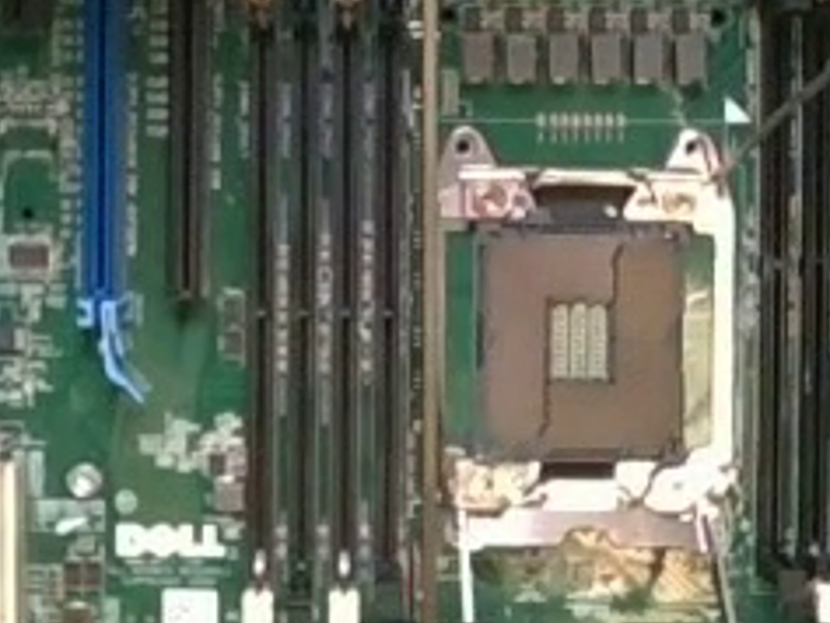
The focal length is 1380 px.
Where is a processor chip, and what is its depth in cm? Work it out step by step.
Location: (583, 309)
Edges: (581, 232), (581, 463)
Span in the image = 463 − 232 = 231 px
Physical span ≈ 5.7 cm
Distance from the camera = focal length × physical span ÷ span in the image = 1380 × 5.7 ÷ 231 = 34.1 cm
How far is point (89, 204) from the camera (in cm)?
33.5
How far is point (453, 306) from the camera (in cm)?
34.2
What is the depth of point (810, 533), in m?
0.338
